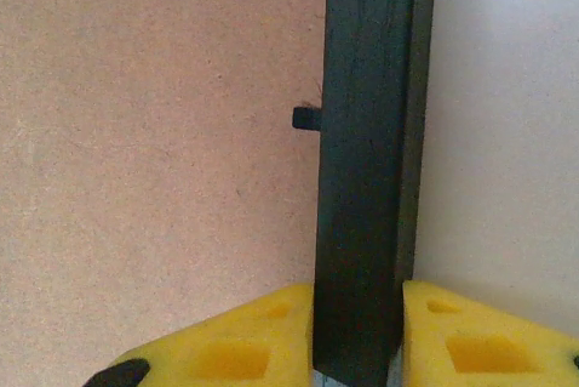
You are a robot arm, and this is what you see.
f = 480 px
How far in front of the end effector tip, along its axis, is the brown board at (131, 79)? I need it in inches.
Approximately 1.7 in.
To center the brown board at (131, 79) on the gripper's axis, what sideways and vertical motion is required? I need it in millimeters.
56 mm to the left, then 31 mm up.
